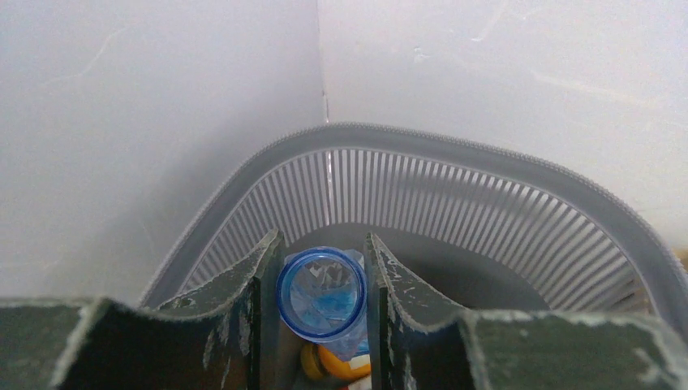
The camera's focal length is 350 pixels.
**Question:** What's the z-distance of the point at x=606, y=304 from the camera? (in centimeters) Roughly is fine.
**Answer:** about 20 cm

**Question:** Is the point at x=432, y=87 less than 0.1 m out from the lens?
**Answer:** no

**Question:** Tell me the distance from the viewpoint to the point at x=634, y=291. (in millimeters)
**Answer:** about 183 mm

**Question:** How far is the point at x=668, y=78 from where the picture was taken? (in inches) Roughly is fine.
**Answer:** about 9 in

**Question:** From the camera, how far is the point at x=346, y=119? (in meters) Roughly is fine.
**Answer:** about 0.39 m

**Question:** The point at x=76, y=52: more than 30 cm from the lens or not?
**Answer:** no

